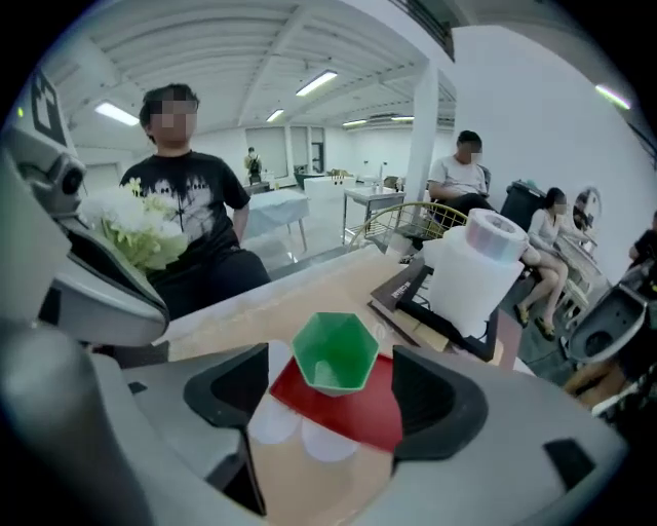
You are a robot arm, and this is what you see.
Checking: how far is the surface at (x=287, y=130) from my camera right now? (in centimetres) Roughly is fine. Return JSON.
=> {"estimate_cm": 391}
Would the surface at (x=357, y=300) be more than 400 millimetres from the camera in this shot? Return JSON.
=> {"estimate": false}
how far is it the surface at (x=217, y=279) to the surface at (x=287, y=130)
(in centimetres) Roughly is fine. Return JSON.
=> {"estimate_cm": 568}
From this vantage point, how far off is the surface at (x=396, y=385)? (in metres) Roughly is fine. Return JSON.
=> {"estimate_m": 0.07}
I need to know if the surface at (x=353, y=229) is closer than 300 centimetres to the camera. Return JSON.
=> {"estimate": true}
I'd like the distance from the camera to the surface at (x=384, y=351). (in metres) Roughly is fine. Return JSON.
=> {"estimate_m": 0.19}
